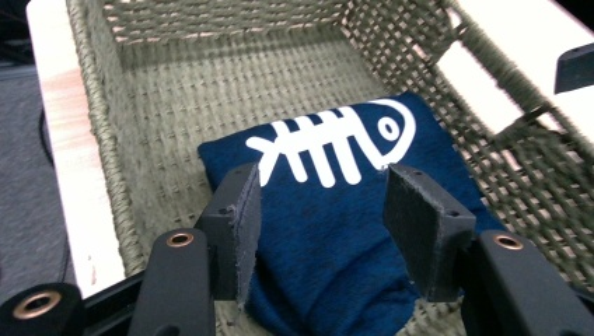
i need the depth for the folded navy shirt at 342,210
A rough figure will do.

approximately 21 cm

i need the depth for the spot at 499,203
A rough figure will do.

approximately 25 cm

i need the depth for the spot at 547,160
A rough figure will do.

approximately 21 cm

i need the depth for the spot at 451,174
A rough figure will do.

approximately 25 cm

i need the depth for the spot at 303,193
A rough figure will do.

approximately 21 cm

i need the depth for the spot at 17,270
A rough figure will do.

approximately 75 cm

